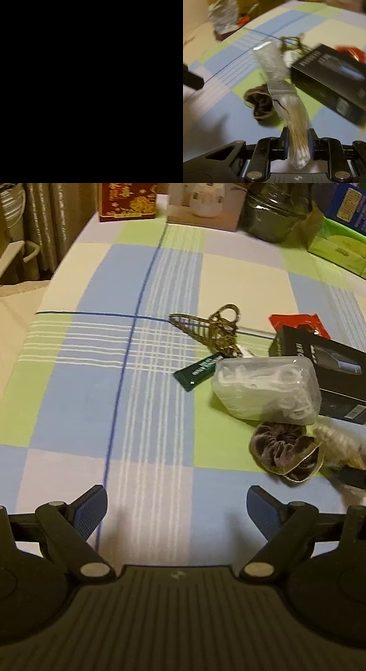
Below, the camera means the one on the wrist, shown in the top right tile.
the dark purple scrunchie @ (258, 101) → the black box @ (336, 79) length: 102 millimeters
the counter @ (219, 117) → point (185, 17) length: 1539 millimeters
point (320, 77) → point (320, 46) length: 76 millimeters
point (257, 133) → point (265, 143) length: 114 millimeters
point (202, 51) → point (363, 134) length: 1088 millimeters
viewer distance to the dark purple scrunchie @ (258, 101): 183 millimeters
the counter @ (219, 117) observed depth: 226 millimeters
